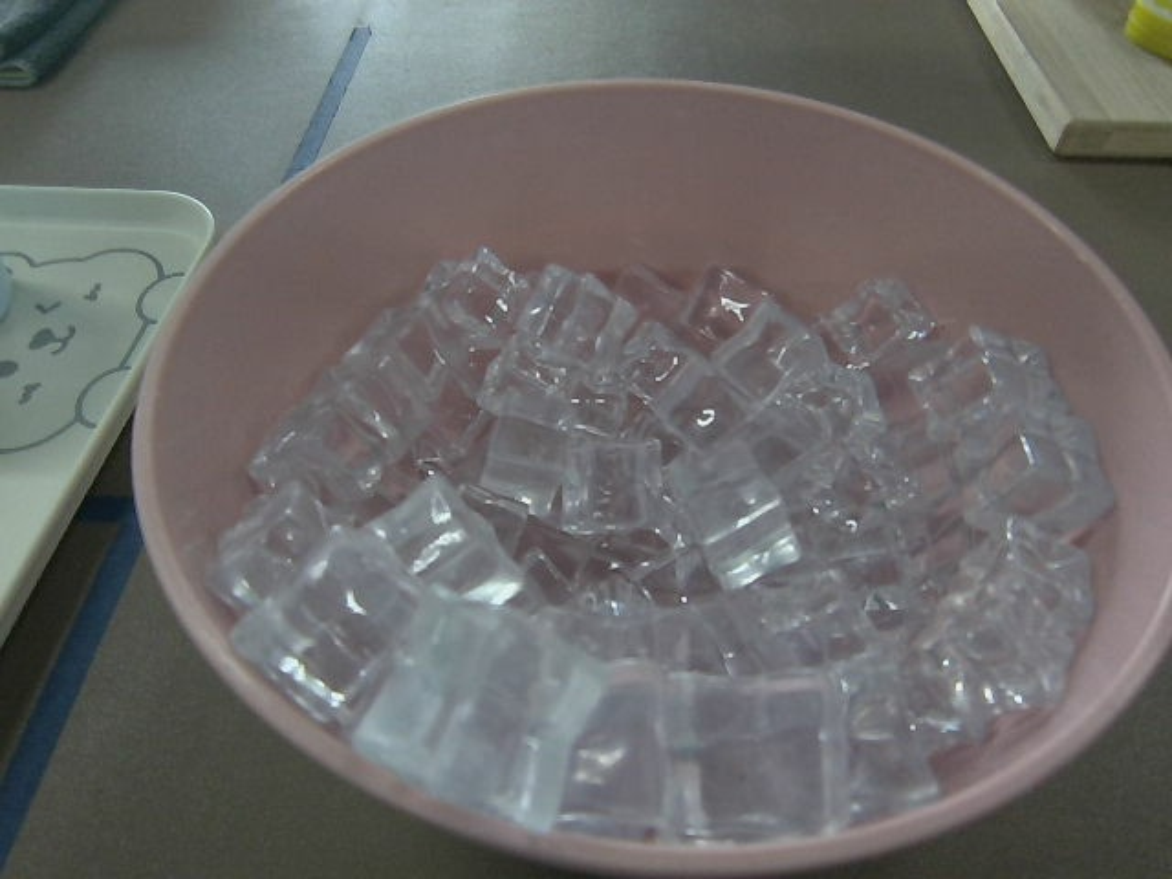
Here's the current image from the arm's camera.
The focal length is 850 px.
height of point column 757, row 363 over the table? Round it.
It's 5 cm up.
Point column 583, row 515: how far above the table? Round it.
It's 4 cm up.
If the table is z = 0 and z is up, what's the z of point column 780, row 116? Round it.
Its height is 9 cm.
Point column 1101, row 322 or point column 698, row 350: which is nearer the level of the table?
Point column 698, row 350 is lower.
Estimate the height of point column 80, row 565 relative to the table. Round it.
It's 0 cm up.
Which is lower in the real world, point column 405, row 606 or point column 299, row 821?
It's point column 299, row 821.
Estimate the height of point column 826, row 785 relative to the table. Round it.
Its height is 8 cm.
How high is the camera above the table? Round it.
The camera is at 21 cm.
